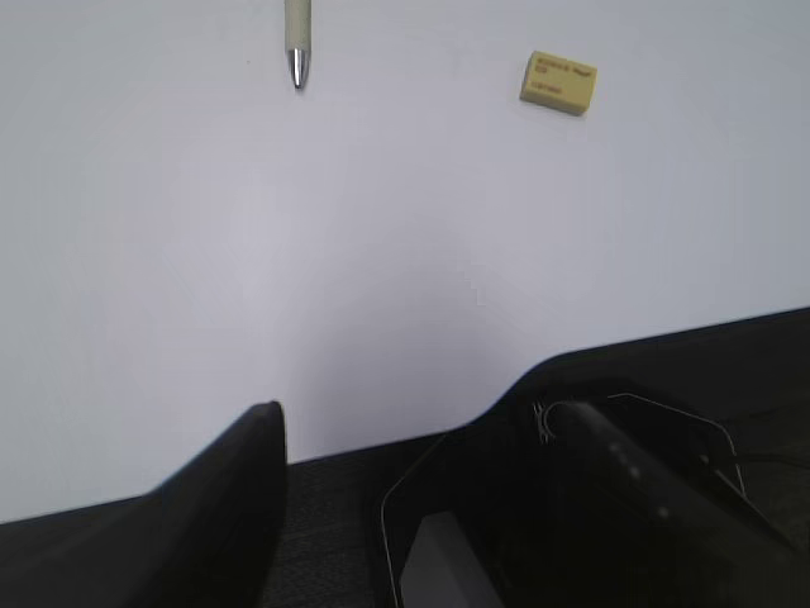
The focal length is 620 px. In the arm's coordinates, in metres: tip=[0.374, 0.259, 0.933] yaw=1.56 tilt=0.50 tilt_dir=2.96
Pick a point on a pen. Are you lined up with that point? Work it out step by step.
Pen: at (296, 38)
Going straight down, the gripper lands at: (377, 395)
Gap right in the image ≈ -0.040 m
Gap up in the image ≈ 0.164 m
Image right, in the arm's axes = (cos(yaw), sin(yaw)) = (cos(1.56), sin(1.56)) = (0.011, 1.000)
Image up, in the arm's axes = (-sin(yaw), cos(yaw)) = (-1.000, 0.011)
Move = gap right × image right + gap up × image up = -0.040 × (0.011, 1.000) + 0.164 × (-1.000, 0.011) = (-0.164, -0.038) m
Target = tip + move = (0.374, 0.259) + (-0.164, -0.038) = (0.210, 0.221) m
Length of the move = √((-0.164)² + (-0.038)²) = 0.168 m
Lined up (within 0.02 m)? 0.168 ≥ 0.02, so no
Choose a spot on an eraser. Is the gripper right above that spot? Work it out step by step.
Eraser: at (557, 81)
Going straight down, the gripper lands at: (377, 395)
Gap right in the image ≈ 0.083 m
Gap up in the image ≈ 0.149 m
Image right, in the arm's axes = (cos(yaw), sin(yaw)) = (cos(1.56), sin(1.56)) = (0.011, 1.000)
Image up, in the arm's axes = (-sin(yaw), cos(yaw)) = (-1.000, 0.011)
Move = gap right × image right + gap up × image up = 0.083 × (0.011, 1.000) + 0.149 × (-1.000, 0.011) = (-0.148, 0.085) m
Target = tip + move = (0.374, 0.259) + (-0.148, 0.085) = (0.226, 0.344) m
Length of the move = √((-0.148)² + 0.085²) = 0.171 m
Lined up (within 0.02 m)? 0.171 ≥ 0.02, so no
